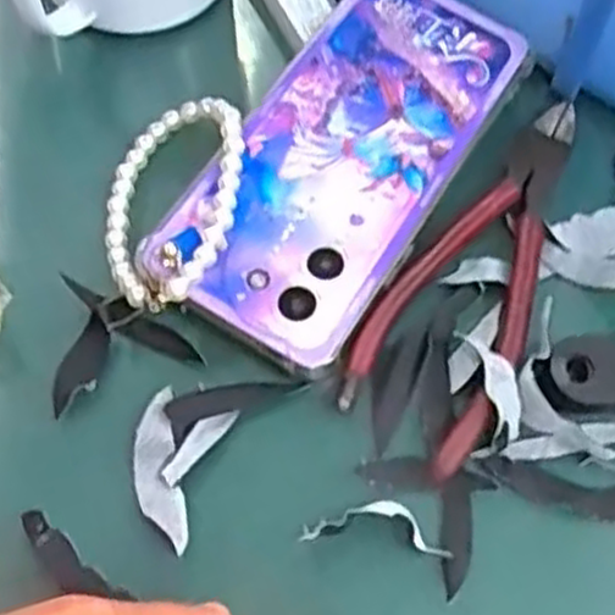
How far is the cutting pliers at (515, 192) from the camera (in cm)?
33.0
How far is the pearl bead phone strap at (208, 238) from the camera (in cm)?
32.9
